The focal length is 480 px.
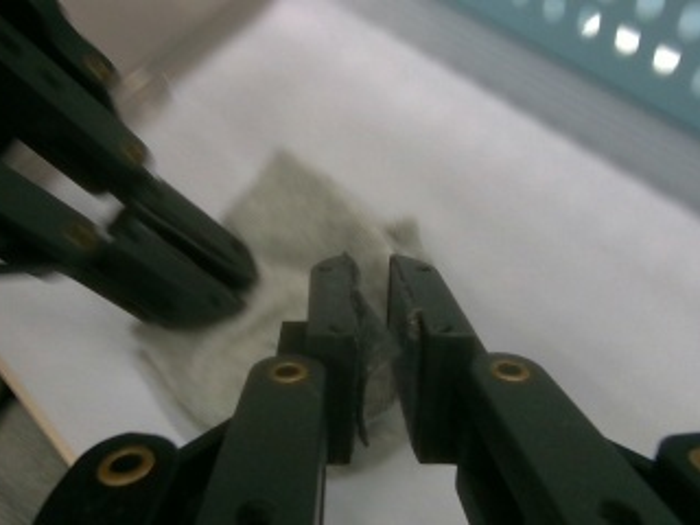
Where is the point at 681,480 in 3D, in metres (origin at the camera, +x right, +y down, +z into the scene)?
(0.038, 0.025, 0.056)

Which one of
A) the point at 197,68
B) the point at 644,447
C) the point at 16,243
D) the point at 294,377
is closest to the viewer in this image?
the point at 294,377

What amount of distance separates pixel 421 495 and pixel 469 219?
0.300ft

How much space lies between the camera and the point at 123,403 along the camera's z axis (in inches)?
5.57

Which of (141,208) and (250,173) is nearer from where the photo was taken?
(141,208)

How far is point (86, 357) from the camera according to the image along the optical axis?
0.484ft

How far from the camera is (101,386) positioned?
14.4cm

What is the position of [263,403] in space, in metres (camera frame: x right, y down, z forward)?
(-0.011, 0.018, 0.060)

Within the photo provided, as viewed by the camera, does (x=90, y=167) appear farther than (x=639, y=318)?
No

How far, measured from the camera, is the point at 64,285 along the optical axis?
15.8 centimetres

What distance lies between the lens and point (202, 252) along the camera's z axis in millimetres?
125

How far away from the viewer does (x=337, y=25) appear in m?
0.214

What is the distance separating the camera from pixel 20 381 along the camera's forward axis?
144 mm

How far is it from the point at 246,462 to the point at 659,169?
189 millimetres

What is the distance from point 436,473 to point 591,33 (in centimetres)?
16.8

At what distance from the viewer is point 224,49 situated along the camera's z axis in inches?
8.14

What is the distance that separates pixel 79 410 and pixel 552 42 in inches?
8.68

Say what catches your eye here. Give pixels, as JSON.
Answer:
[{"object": "cloth", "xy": [300, 217]}]
